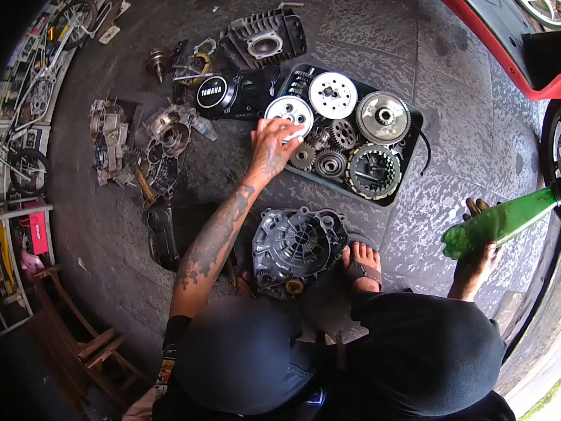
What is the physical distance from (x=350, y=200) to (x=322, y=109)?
227 millimetres

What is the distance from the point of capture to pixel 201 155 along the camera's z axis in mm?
575

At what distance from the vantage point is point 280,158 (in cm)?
38.1

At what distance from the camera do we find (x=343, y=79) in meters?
0.40

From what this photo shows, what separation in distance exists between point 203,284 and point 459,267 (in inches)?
16.21

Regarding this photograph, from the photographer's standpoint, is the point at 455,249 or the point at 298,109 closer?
the point at 455,249

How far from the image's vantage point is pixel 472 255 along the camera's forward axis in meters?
0.21

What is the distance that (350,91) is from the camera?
40.9 centimetres

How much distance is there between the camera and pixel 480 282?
0.20 m

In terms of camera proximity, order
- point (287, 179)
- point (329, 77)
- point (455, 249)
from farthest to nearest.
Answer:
point (287, 179), point (329, 77), point (455, 249)

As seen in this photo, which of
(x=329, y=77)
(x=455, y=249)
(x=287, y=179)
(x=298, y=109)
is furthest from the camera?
(x=287, y=179)

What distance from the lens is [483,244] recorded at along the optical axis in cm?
19.0

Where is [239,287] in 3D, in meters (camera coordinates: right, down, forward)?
(-0.117, 0.210, 0.562)

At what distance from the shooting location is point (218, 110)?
0.53 m

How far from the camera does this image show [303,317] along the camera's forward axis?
1.867 feet

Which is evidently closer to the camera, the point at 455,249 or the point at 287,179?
the point at 455,249

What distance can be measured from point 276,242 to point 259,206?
0.10 metres

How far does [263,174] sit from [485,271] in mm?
394

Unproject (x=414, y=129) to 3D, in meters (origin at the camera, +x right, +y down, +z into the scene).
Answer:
(0.319, -0.198, 0.421)

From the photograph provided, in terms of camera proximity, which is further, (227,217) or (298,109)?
(298,109)

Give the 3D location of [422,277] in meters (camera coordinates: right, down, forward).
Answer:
(0.385, 0.188, 0.482)

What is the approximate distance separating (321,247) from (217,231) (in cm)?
27.2

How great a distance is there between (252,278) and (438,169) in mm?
572
